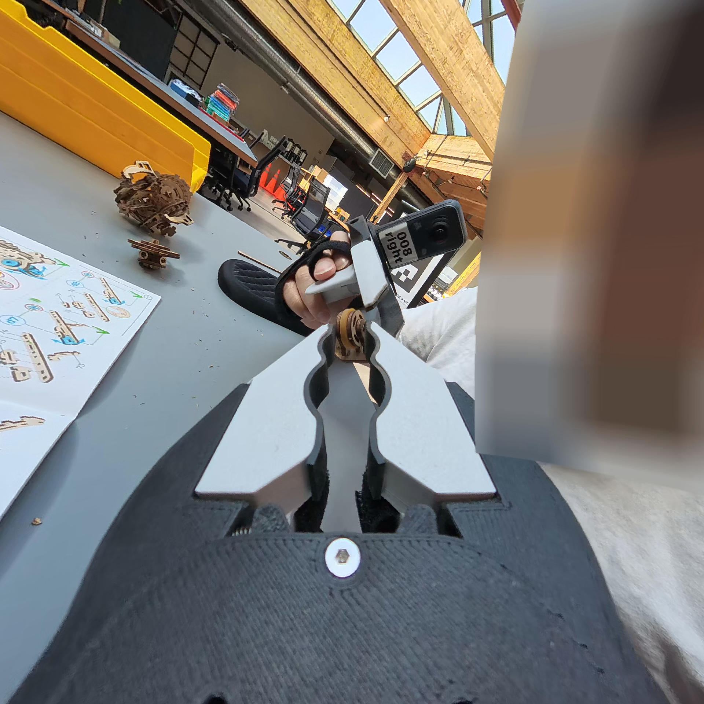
the small wooden sub-assembly at 153,254 depth from viewpoint (centimetres) = 29.4
the instruction sheet at 57,327 camera depth (centimetres) = 17.8
dist the small wooden sub-assembly at 153,254 to the larger round wooden model at 154,200 (centimetres) = 12.6
the larger round wooden model at 154,200 z distance from camera (centimetres) = 36.6
depth at the surface at 13,1 (centimetres) = 42.6
the surface at 198,454 or the surface at 191,376 nearer camera = surface at 198,454
